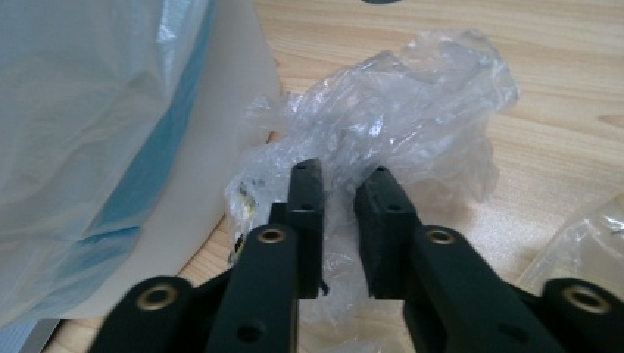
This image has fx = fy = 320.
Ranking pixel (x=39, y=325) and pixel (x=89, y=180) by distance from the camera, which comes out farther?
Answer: Pixel (x=39, y=325)
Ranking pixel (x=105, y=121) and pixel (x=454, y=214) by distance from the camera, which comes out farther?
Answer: Pixel (x=454, y=214)
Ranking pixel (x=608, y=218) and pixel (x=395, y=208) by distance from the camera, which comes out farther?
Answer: Pixel (x=608, y=218)
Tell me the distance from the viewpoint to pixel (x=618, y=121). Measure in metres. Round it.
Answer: 0.14 meters
